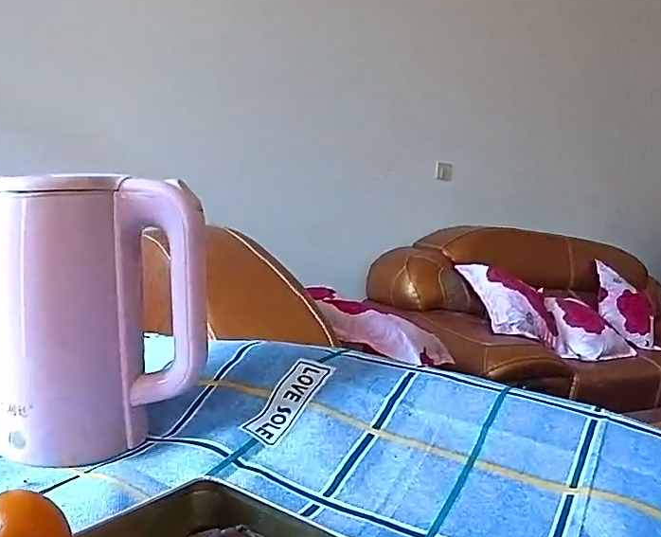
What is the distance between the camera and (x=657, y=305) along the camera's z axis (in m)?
3.145

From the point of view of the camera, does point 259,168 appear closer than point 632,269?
Yes

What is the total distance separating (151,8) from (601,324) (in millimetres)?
2349

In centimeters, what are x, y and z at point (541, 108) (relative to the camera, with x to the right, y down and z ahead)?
(118.6, -95.7, 308.4)

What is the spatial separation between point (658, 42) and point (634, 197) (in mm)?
1253

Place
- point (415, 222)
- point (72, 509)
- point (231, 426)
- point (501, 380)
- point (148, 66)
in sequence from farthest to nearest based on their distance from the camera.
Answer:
point (415, 222), point (148, 66), point (501, 380), point (231, 426), point (72, 509)

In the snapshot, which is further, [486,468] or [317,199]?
[317,199]

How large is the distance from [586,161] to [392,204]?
1423 millimetres

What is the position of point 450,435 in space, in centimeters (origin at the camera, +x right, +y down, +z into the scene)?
(9.1, 12.0, 41.3)

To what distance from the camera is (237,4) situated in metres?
2.312

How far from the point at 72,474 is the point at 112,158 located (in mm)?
2005

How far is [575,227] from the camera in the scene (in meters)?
3.270

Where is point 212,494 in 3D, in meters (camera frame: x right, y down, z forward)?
(-0.065, 0.124, 0.300)

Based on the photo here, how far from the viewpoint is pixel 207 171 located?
7.695 feet

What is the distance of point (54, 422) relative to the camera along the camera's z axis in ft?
1.230

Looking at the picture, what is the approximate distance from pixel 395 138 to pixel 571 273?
44.66 inches

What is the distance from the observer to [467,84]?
2.856 meters

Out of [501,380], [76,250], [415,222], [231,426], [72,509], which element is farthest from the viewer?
[415,222]

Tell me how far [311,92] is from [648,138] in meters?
2.467

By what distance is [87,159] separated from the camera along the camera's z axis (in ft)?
6.957

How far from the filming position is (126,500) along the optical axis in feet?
1.081

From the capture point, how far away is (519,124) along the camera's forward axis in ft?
9.927

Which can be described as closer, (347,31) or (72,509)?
(72,509)
